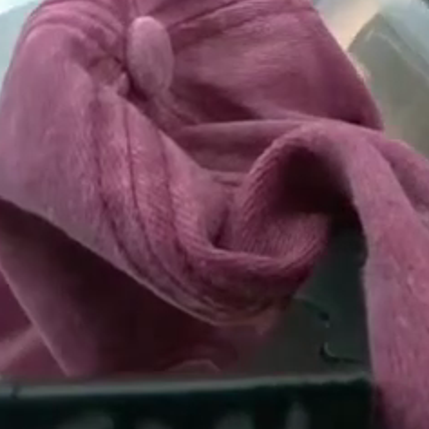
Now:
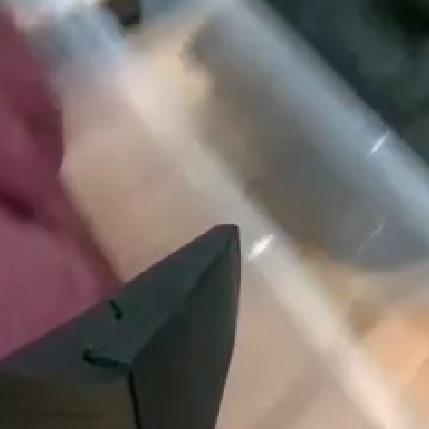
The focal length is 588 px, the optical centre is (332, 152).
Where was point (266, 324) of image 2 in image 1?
out of view
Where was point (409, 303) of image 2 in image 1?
out of view
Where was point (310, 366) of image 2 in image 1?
out of view
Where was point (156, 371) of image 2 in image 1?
on the gripper
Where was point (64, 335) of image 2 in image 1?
on the gripper
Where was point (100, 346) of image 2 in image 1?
on the gripper
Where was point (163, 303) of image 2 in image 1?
on the gripper
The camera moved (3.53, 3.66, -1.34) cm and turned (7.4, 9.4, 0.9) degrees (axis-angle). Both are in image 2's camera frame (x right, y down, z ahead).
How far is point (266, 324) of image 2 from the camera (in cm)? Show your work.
Same point in image 1: out of view, so can't triangulate
Depth ≈ 32.8 cm
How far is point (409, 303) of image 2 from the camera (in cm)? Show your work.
Same point in image 1: out of view, so can't triangulate
Depth ≈ 35.9 cm
